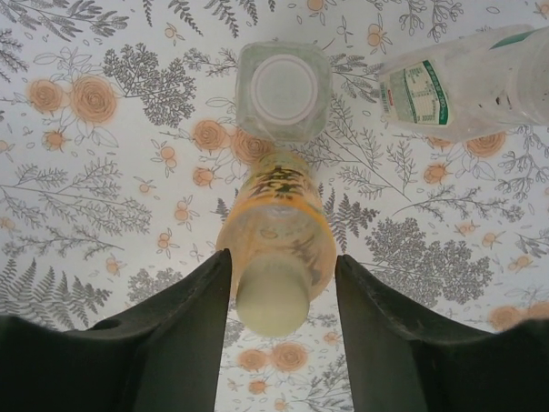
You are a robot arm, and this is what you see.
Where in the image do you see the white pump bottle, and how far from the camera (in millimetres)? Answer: I can't find the white pump bottle in this picture.
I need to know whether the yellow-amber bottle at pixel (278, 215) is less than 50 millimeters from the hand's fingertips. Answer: yes
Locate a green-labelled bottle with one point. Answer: (467, 84)
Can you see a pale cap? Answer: yes
